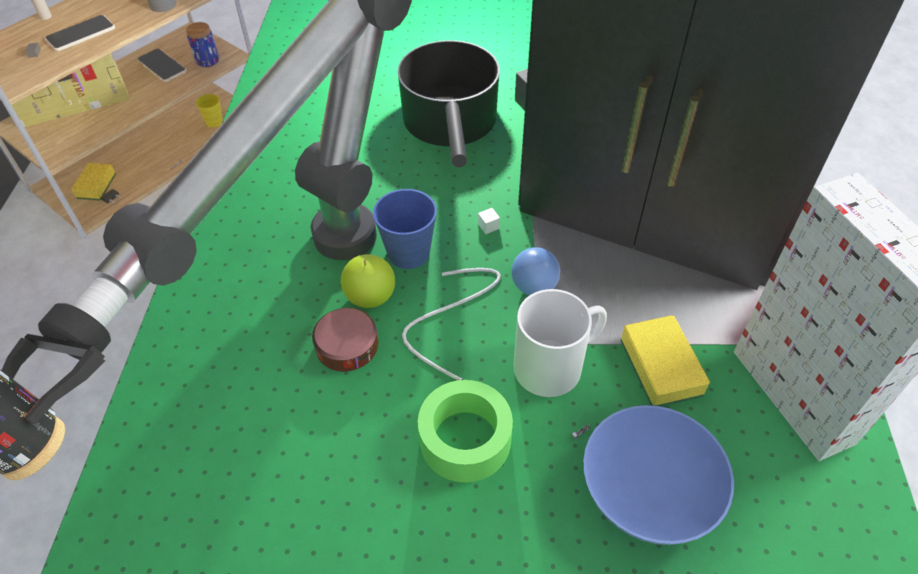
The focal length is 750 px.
### Camera distance of the sponge near (x=664, y=361)? Report lengths in centimetres. Answer in JSON.
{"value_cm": 95.1}

### camera to the bowl near (x=658, y=475) distance pls
Report lengths in centimetres. Answer in JSON.
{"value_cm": 88.9}

### From where the camera is, is the pot near (x=449, y=81) the more distant one compared to the point at (x=724, y=146)? Answer in JSON.
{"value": true}

### camera to the ball near (x=535, y=270) distance pls
Report lengths in centimetres. Answer in JSON.
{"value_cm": 101.4}

### The point at (x=709, y=499) nearer to the lens than the point at (x=502, y=310)? Answer in JSON.
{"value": true}

